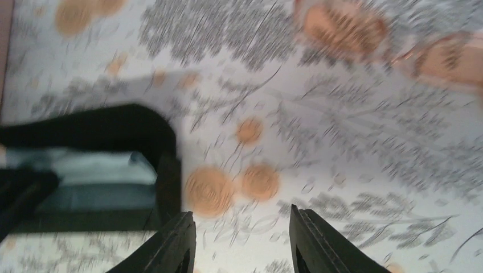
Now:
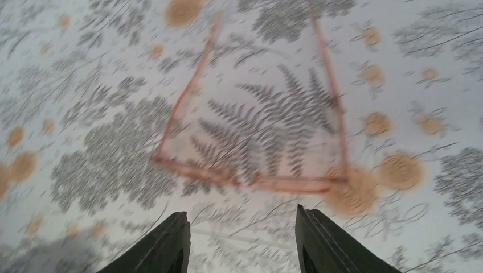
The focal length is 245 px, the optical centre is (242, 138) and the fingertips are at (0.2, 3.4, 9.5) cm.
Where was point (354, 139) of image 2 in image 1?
out of view
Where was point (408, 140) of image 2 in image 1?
out of view
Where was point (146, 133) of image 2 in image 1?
out of view
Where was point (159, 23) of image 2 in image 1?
out of view
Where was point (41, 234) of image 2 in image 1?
[123, 75]
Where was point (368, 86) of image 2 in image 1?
out of view
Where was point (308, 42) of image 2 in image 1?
out of view
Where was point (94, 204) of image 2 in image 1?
[189, 55]
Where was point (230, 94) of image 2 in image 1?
out of view
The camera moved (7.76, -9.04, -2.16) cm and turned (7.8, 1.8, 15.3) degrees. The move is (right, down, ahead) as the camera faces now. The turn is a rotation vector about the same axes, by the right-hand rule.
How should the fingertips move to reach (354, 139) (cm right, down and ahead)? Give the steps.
In image 1: out of view, so can't triangulate
Depth ≈ 19.5 cm
Right of the camera = (x - centre x) × depth / focal length = (354 - 242) × 19.5 / 245 = 8.9 cm
Down from the camera = (y - centre y) × depth / focal length = (139 - 138) × 19.5 / 245 = 0.1 cm
Offset = (right, down, depth) - fingertips = (8.9, 0.1, 19.5) - (0.2, 3.4, 9.5) = (8.7, -3.3, 10.0) cm
Between the fingers? no
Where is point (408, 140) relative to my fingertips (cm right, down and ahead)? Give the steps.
In image 1: out of view, so can't triangulate
Depth ≈ 18.6 cm
Right of the camera = (x - centre x) × depth / focal length = (408 - 242) × 18.6 / 245 = 12.6 cm
Down from the camera = (y - centre y) × depth / focal length = (140 - 138) × 18.6 / 245 = 0.2 cm
Offset = (right, down, depth) - fingertips = (12.6, 0.2, 18.6) - (0.2, 3.4, 9.5) = (12.4, -3.2, 9.1) cm
Between the fingers? no
